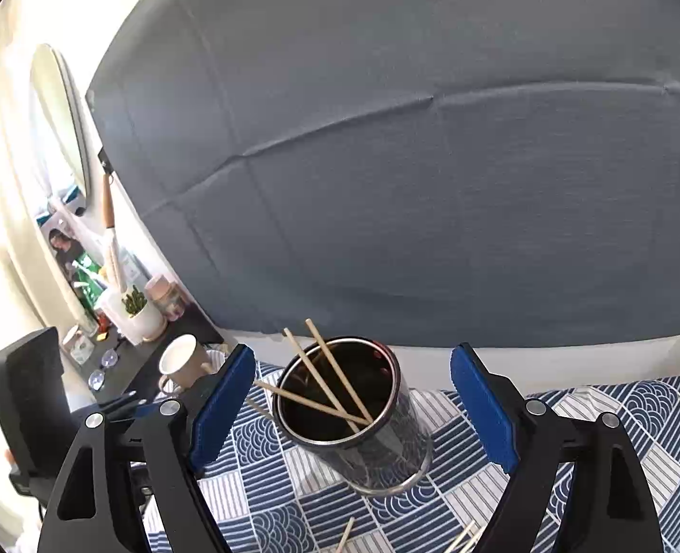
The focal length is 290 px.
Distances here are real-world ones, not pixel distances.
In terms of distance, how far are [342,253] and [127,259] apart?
627 millimetres

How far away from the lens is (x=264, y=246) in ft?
1.251

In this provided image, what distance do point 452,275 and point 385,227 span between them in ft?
0.280

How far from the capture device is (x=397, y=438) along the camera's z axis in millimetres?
199

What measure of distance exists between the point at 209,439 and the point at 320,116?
251 mm

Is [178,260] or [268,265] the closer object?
[268,265]

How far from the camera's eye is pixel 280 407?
0.217 meters

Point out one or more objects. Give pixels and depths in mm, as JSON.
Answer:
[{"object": "beige mug", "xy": [183, 364], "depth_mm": 462}, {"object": "plant pot", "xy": [140, 316], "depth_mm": 540}]

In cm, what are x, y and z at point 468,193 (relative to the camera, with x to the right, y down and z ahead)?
(10.9, -7.1, 22.7)

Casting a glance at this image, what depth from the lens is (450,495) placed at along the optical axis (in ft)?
0.747

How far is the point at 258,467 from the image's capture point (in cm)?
32.9

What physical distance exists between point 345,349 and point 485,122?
0.221 metres

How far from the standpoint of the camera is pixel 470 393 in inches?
3.59

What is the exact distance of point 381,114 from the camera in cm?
21.2

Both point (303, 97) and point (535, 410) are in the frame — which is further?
point (303, 97)

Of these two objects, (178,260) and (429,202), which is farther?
(178,260)

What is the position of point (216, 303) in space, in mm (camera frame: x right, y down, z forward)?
(-254, 56, 569)

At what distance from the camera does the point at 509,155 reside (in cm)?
18.9
